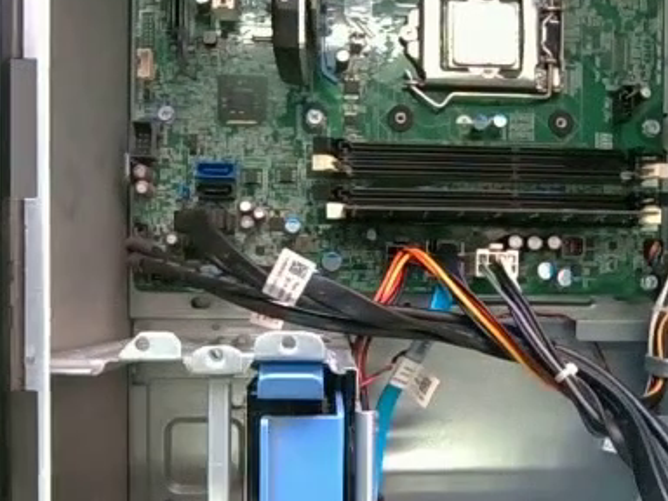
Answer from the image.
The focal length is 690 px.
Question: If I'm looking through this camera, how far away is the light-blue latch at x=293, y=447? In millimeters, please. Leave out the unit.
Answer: 171

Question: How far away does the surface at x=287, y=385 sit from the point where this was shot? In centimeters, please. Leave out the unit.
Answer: 16.8

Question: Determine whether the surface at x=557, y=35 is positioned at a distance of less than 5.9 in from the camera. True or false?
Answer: false

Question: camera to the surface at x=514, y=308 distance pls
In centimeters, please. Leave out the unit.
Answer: 26.8

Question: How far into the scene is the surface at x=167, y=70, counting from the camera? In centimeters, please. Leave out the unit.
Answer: 32.0

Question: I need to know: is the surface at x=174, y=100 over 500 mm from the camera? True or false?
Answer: false

